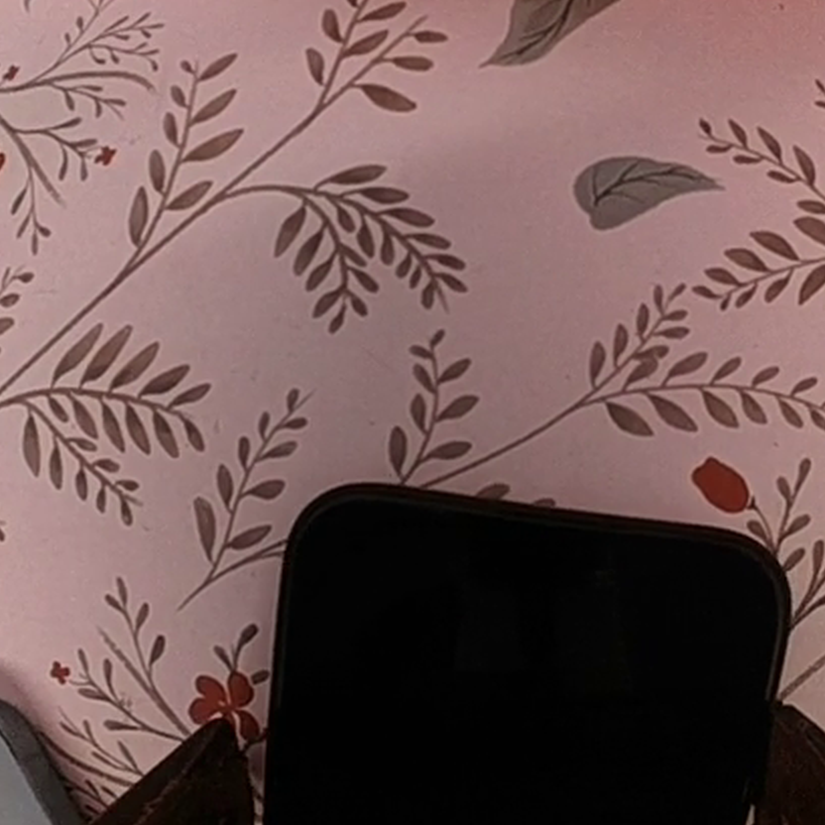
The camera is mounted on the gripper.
<question>In the wrist image, what vertical offset does the black phone have from the end effector's pointing axis? Tell me briefly.</question>
<answer>0.7 centimetres up.</answer>
<question>Relative to my fingertips, how far to the side is the black phone? Tell me briefly.</question>
<answer>Best guess: 0.3 centimetres right.</answer>
